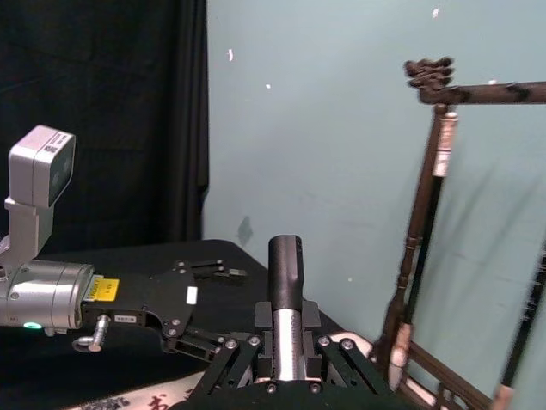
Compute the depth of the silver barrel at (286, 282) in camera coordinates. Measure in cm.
16.0cm, roughly.
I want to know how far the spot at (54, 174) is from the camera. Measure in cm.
22.1cm or so.
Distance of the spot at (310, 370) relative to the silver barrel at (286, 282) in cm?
approx 3.9cm
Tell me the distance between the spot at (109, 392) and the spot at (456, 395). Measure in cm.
34.6cm or so.
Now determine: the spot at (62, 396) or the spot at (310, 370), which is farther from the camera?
The spot at (62, 396) is the more distant one.
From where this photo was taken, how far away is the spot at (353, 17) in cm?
51.8cm or so.
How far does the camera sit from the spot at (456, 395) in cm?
28.8cm or so.
